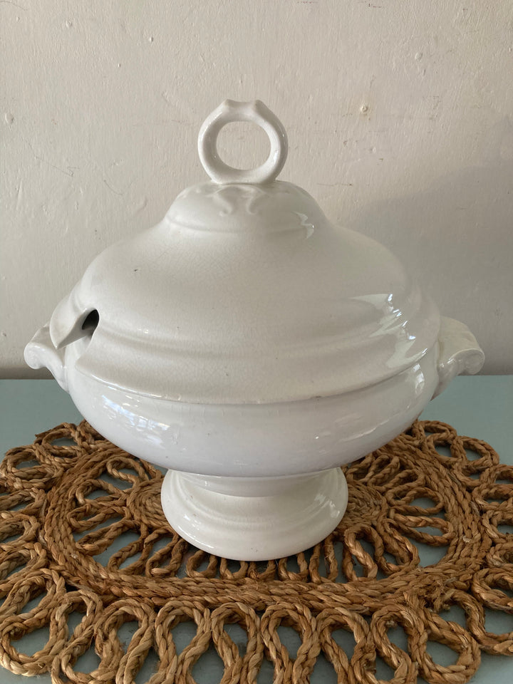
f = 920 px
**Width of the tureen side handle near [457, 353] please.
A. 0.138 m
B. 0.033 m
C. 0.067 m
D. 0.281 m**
B.

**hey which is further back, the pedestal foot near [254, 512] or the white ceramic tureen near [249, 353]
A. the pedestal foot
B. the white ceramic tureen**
A.

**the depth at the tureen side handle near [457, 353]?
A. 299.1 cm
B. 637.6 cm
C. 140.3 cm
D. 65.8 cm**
D.

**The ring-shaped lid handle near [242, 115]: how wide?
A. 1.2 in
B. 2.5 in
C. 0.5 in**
B.

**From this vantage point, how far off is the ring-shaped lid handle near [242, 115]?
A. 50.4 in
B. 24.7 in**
B.

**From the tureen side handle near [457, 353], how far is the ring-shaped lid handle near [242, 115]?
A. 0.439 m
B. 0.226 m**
B.

